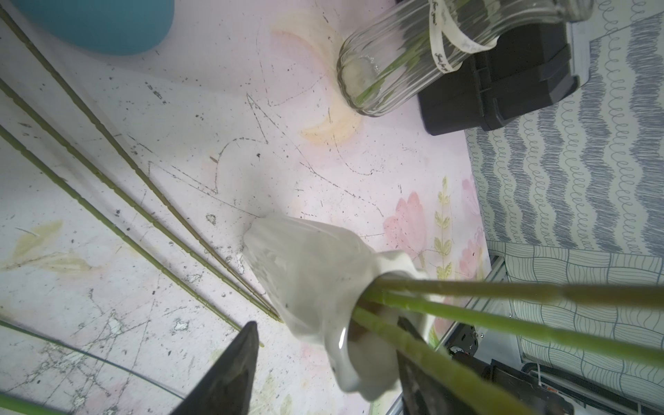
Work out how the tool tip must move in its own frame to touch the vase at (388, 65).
right 6.6 cm; up 9.7 cm; forward 22.4 cm
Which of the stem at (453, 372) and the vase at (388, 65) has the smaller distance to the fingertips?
the stem
